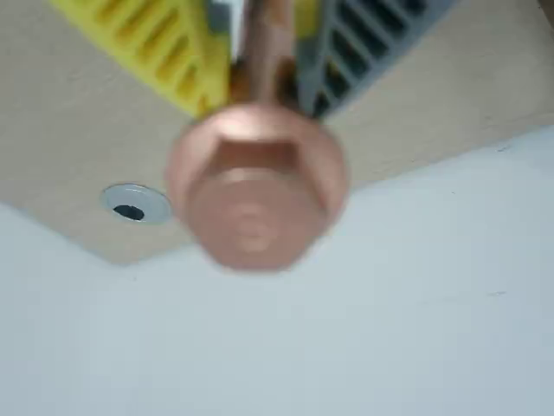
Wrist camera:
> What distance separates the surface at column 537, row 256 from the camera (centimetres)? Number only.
29
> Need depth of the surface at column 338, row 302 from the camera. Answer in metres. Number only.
0.34
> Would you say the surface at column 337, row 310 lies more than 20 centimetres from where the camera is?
yes
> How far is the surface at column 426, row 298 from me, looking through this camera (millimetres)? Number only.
313
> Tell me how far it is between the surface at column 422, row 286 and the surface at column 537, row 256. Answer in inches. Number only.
3
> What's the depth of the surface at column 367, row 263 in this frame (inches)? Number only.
13
